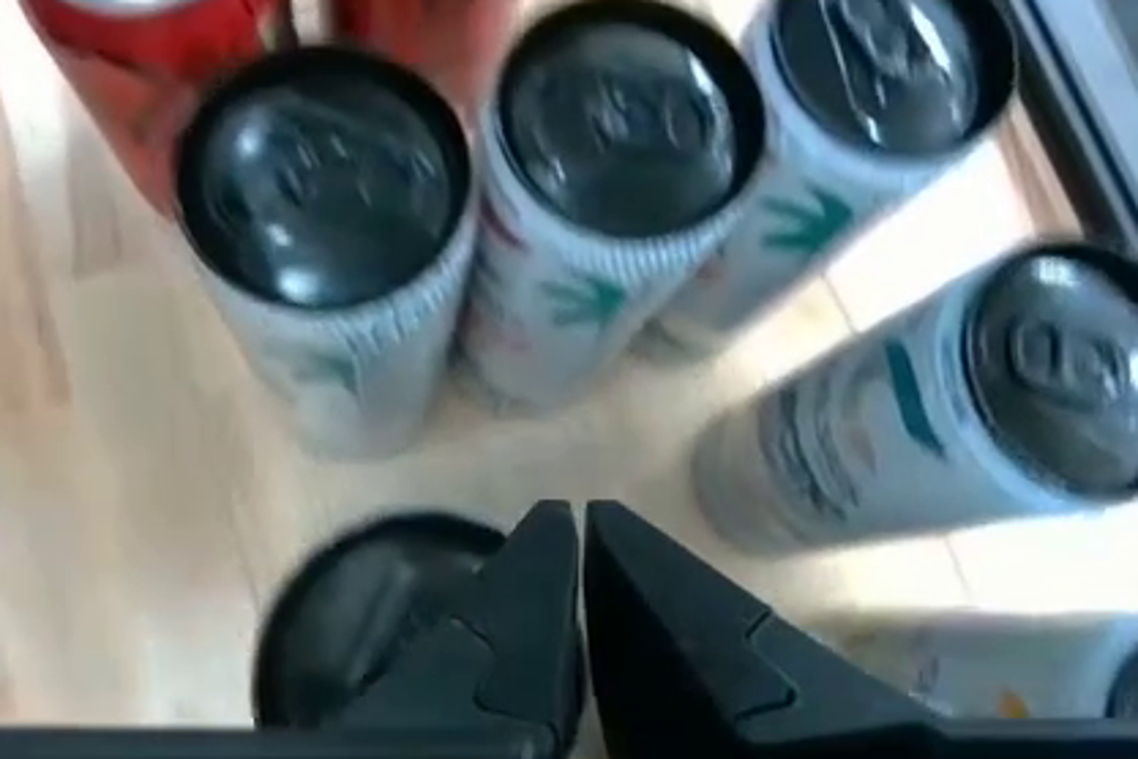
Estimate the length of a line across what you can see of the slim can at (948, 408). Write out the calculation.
Physical size ~ 4.5 cm
Edges: (915, 308), (986, 520)
Size in pixels = sqrt((986 - 915)**2 + (520 - 308)**2) = 224 px
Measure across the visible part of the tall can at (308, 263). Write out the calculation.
Physical size ~ 5.0 cm
Edges: (220, 303), (473, 189)
Size in pixels = sqrt((473 - 220)**2 + (303 - 189)**2) = 277 px
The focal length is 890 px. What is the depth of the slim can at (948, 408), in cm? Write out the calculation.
Distance = focal length * physical size / size in pixels = 890 * 4.5 / 224 = 17.9 cm
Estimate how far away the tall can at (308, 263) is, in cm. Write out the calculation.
Distance = focal length * physical size / size in pixels = 890 * 5.0 / 277 = 16.1 cm
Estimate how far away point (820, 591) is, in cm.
33.1
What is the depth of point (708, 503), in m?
0.31
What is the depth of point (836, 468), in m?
0.22
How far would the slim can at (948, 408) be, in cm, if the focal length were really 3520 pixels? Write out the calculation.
Distance = focal length * physical size / size in pixels = 3520 * 4.5 / 224 = 70.7 cm
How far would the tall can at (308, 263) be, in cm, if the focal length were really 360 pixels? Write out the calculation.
Distance = focal length * physical size / size in pixels = 360 * 5.0 / 277 = 6.5 cm
